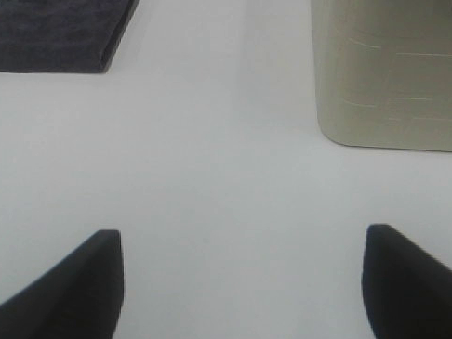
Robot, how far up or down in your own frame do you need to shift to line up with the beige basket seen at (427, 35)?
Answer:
2.0 centimeters up.
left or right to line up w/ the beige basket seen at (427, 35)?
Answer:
Right, as far as I can tell.
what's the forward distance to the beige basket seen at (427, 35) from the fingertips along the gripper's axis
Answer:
Looks like 25.0 centimeters.
